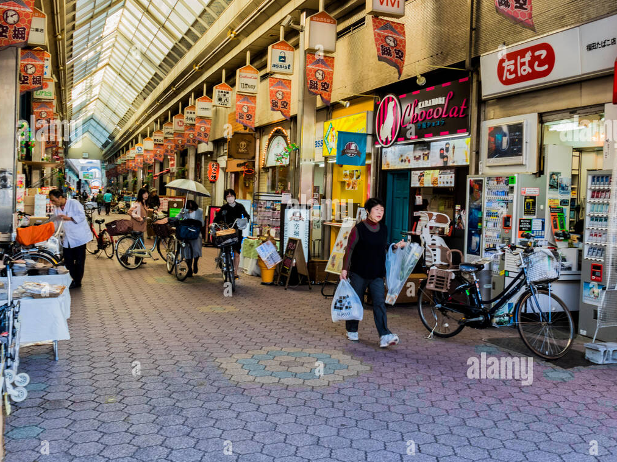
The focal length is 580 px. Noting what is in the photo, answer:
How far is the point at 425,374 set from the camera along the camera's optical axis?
18.6 ft

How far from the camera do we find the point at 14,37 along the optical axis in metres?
9.66

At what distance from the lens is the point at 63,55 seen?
23047mm

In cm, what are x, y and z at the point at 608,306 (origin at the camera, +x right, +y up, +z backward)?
(336, -85, -646)

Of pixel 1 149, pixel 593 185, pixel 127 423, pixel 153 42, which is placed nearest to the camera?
pixel 127 423

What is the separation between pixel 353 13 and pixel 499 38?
604 centimetres

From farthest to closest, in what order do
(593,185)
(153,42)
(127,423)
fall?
(153,42)
(593,185)
(127,423)

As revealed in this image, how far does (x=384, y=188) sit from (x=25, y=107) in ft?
42.3

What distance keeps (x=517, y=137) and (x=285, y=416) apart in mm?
5998

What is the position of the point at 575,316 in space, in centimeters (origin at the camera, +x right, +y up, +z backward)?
(376, -121, -813)

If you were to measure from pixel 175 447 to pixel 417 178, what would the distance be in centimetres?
845

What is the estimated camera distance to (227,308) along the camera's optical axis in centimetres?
901

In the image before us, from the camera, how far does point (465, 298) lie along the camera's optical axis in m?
7.15

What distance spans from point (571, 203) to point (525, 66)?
2186mm

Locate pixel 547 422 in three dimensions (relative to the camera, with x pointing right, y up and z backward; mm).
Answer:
(1812, -1458, -4366)

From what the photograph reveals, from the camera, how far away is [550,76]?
7958 millimetres

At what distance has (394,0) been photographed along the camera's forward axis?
9.43 m

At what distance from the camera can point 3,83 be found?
1226 cm

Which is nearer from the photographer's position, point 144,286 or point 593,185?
point 593,185

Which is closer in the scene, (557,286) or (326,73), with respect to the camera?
(557,286)

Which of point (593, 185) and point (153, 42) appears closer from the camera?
point (593, 185)

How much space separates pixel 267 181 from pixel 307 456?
16.2 metres

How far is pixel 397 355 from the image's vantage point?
6377 mm
